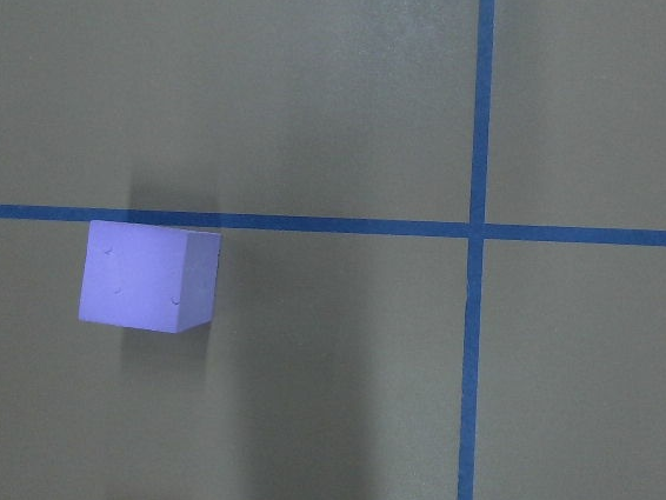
Looking through the camera, the point at (454, 414) is about 0.360 meters away.
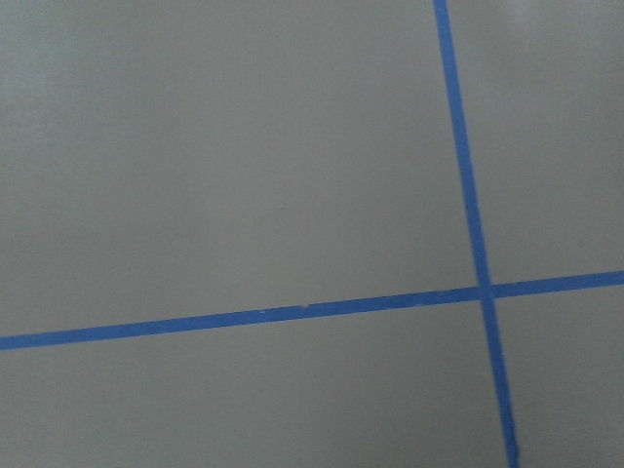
Looking through the camera, the point at (193, 382) is about 0.362 meters away.
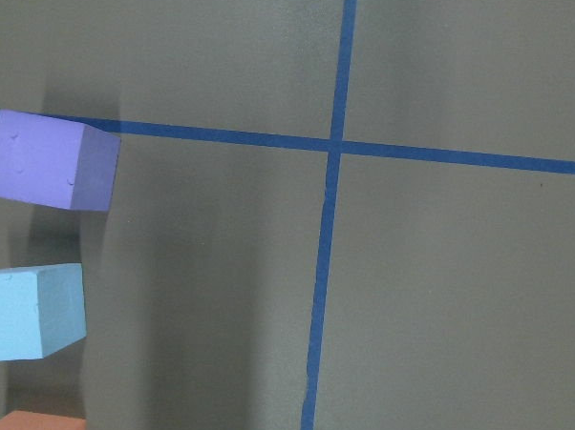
Looking through the camera, the point at (353, 205) is about 0.353 meters away.
